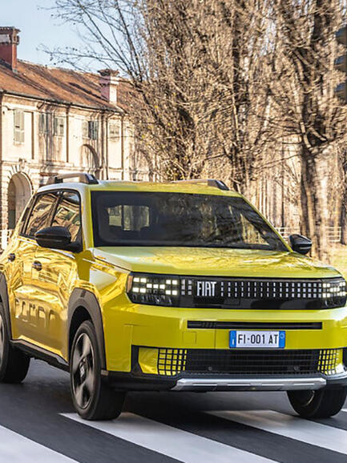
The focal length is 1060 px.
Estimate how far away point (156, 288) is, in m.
7.332
